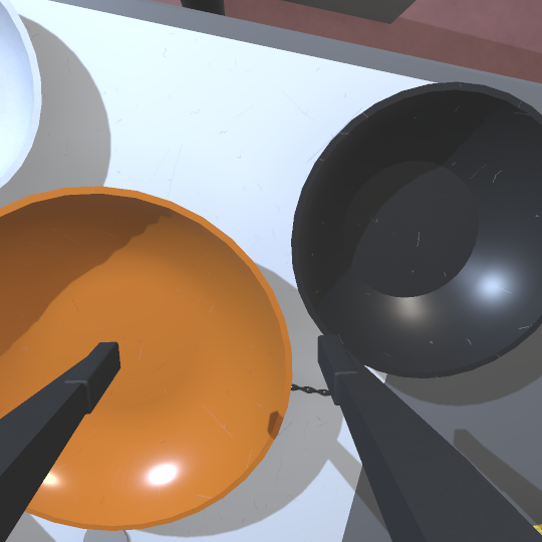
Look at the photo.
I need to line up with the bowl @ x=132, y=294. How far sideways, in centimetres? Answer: 4.9 centimeters left
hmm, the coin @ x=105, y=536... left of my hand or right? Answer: left
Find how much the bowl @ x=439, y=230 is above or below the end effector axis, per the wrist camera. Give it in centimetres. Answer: 2.7 centimeters up
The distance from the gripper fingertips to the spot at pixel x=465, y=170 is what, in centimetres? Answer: approximately 15.5 centimeters
